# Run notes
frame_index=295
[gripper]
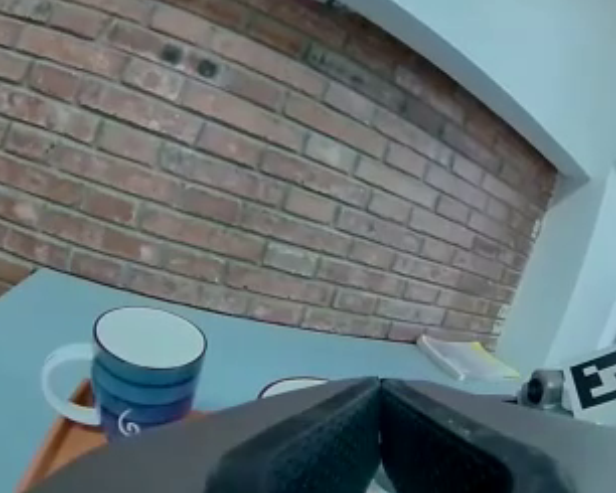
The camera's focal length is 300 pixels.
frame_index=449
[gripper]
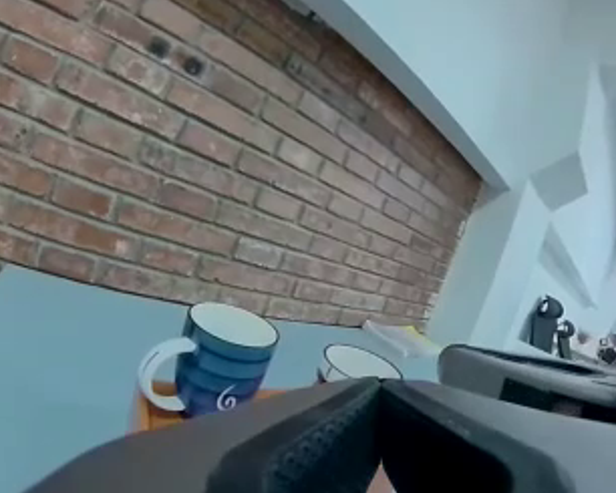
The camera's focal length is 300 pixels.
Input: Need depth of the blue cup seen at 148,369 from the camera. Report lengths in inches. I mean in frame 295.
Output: The camera is 6.6 in from the blue cup seen at 148,369.
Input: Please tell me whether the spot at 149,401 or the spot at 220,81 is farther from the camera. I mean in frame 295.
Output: The spot at 220,81 is further.
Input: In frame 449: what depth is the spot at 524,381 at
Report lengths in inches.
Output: It's roughly 4.2 in from the lens.
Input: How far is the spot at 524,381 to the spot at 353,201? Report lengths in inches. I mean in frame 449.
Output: 27.3 in
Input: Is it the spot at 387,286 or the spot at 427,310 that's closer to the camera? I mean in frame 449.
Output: The closer one is the spot at 387,286.
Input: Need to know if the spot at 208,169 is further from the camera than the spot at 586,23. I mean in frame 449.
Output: no
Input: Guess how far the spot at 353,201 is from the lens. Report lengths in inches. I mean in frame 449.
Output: It's about 30.6 in away.
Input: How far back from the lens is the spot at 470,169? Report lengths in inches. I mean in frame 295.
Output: Estimated at 27.5 in.
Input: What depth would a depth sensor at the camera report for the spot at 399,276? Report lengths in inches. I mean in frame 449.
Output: 37.5 in, roughly.
